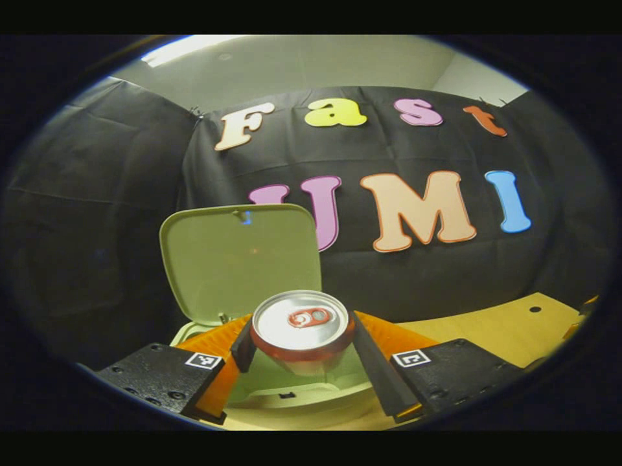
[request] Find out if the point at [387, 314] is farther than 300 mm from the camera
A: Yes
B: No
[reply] A
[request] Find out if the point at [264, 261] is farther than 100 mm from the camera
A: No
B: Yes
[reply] B
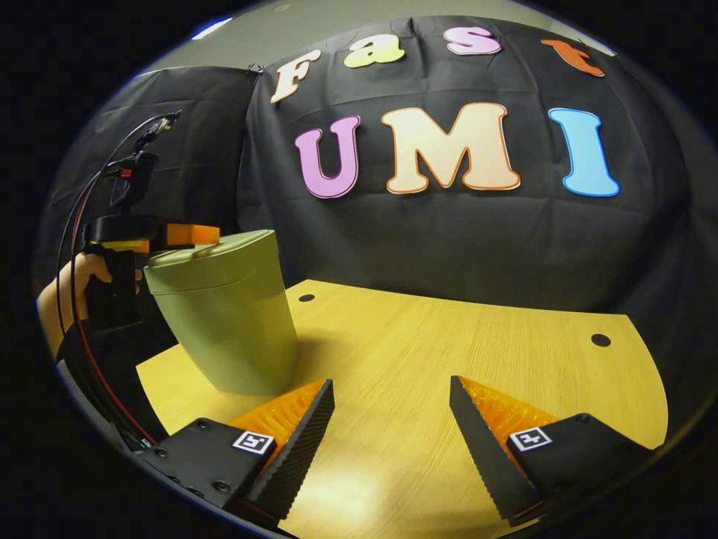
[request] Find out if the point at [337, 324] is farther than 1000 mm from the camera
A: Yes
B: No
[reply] B
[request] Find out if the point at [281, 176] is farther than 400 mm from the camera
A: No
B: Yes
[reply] B
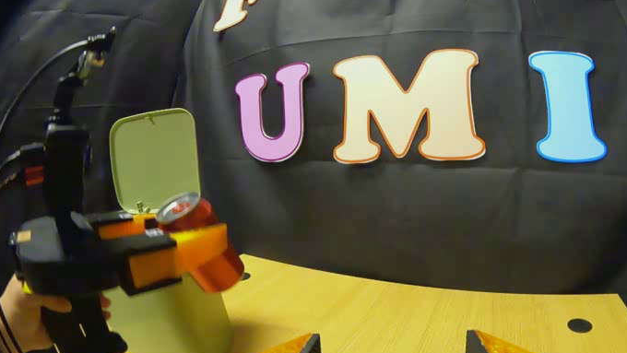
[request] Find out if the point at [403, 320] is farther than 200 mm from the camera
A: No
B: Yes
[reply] B
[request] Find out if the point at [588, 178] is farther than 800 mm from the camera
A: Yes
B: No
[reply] B
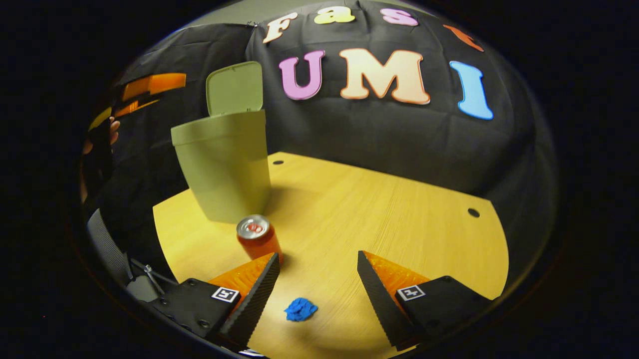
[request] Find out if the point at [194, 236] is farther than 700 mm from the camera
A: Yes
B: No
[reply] B
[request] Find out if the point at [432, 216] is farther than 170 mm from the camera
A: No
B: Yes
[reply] B
